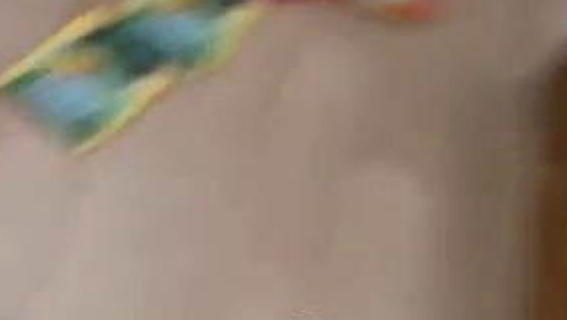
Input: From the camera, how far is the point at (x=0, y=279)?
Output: 273 mm.
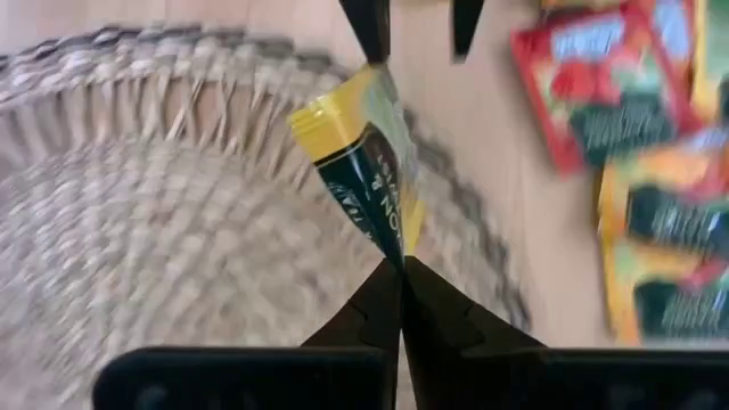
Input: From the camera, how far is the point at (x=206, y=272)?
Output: 168 mm.
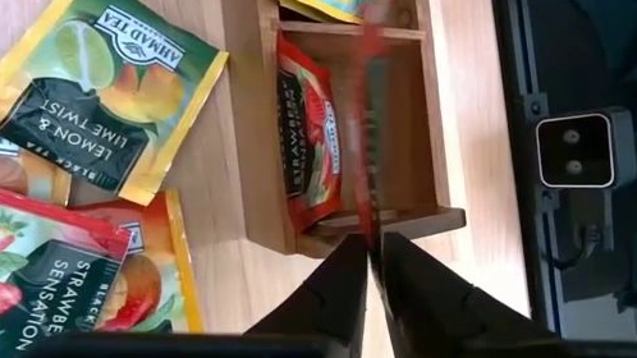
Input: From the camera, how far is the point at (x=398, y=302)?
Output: 83 mm.
